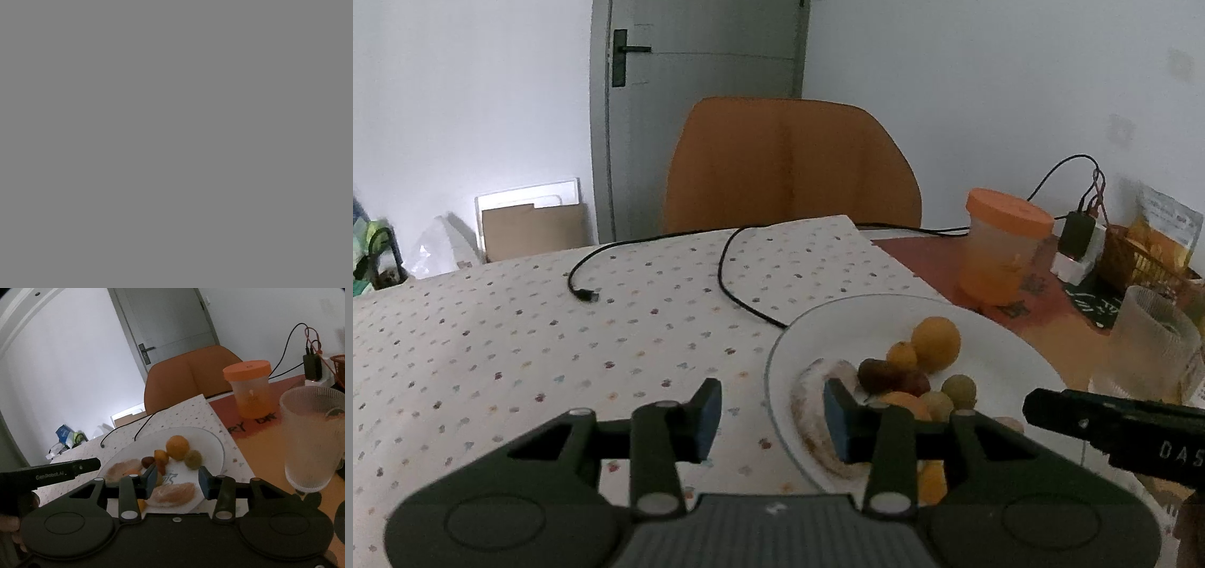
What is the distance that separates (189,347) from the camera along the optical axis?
4.830 feet

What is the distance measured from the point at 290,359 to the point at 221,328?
2.904 ft

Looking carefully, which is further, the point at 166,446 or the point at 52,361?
the point at 52,361

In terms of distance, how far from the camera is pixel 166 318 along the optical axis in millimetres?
1329

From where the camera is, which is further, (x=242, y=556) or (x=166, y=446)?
(x=166, y=446)

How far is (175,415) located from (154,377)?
309mm

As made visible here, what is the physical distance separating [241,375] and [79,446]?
1.956ft

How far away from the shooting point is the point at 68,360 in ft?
4.658

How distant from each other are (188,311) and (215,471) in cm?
169.6

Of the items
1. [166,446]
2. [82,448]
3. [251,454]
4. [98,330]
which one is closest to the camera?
[251,454]

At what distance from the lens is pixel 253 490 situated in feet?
0.239

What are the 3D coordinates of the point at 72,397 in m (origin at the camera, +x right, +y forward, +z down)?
(-1.273, 1.613, -0.394)

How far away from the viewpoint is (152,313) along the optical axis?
129.3 cm

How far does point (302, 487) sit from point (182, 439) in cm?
18.5

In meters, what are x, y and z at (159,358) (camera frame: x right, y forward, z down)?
(-0.176, 1.508, -0.731)

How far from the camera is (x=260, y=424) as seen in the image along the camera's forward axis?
279 millimetres

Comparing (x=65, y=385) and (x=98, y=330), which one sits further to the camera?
(x=65, y=385)

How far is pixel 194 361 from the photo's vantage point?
2.217 feet

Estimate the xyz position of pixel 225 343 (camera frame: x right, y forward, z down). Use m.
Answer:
(0.453, 1.328, -0.834)

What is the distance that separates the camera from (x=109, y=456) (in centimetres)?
37.5

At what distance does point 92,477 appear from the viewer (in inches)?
12.42

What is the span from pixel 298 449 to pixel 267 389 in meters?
0.196

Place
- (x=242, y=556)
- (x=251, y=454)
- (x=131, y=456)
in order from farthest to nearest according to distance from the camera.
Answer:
1. (x=131, y=456)
2. (x=251, y=454)
3. (x=242, y=556)
